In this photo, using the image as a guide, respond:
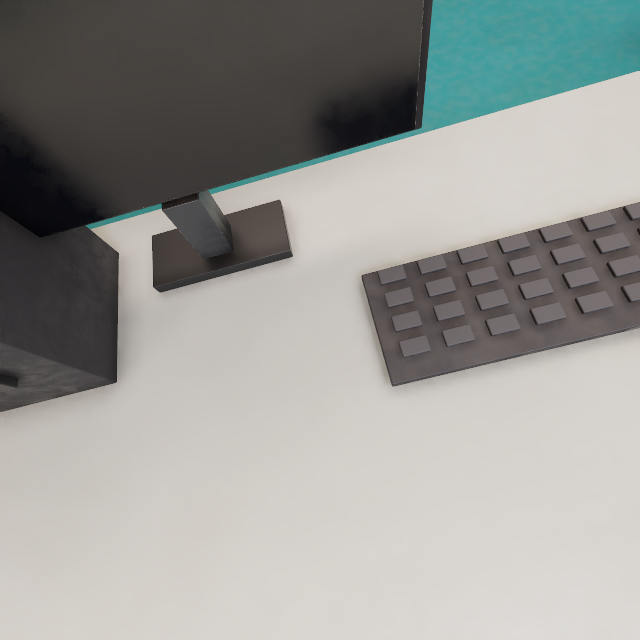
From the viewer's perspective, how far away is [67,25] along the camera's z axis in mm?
292

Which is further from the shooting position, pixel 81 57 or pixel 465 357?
pixel 465 357

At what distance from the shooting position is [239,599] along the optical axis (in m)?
0.432

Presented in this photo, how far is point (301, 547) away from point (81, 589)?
275mm

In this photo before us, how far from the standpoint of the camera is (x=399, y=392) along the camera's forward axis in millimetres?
487

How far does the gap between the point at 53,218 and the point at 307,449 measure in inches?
16.30

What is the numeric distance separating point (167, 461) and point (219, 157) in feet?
1.261

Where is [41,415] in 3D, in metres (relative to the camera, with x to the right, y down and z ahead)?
(-0.407, 0.139, 0.561)

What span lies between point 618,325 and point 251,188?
0.560 meters

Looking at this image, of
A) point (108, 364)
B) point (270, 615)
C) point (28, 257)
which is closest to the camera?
point (270, 615)

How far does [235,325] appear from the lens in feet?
1.846

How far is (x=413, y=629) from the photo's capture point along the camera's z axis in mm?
396

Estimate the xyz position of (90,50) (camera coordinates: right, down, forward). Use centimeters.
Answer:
(-18.5, -21.7, 30.9)

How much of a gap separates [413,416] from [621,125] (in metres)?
0.543

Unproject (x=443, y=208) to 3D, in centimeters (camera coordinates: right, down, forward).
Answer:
(18.5, -16.7, 57.7)

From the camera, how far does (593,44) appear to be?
166.5 cm

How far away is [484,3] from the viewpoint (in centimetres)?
187.9

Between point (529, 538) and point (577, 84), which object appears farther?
point (577, 84)

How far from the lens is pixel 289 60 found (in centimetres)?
34.7

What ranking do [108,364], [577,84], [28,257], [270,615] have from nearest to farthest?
[270,615], [28,257], [108,364], [577,84]

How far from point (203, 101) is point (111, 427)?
0.435 metres

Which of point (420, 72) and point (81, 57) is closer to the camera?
point (81, 57)

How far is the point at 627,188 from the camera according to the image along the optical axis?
1.767ft
